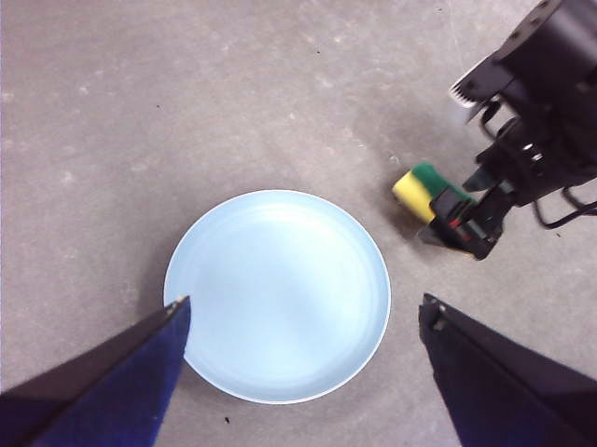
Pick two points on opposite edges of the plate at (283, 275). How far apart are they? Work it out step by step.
Physical size ~ 19.6 cm
Edge pixels: (242, 196), (317, 396)
Size in the image = sqrt((317 - 242)**2 + (396 - 196)**2) = 214 px
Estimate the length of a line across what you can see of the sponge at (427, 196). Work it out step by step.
Physical size ~ 4.6 cm
Edge pixels: (413, 212), (444, 179)
Size in the image = sqrt((444 - 413)**2 + (212 - 179)**2) = 45 px
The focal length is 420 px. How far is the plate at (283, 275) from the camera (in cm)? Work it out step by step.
Distance = focal length * physical size / size in the image = 420 * 19.6 / 214 = 38.5 cm
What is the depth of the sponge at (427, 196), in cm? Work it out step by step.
Distance = focal length * physical size / size in the image = 420 * 4.6 / 45 = 42.9 cm
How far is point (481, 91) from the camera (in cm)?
29.6
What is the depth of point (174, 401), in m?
0.084
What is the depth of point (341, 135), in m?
0.502
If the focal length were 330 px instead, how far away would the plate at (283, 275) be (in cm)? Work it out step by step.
Distance = focal length * physical size / size in the image = 330 * 19.6 / 214 = 30.2 cm
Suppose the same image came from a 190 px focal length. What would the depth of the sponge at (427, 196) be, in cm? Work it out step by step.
Distance = focal length * physical size / size in the image = 190 * 4.6 / 45 = 19.4 cm
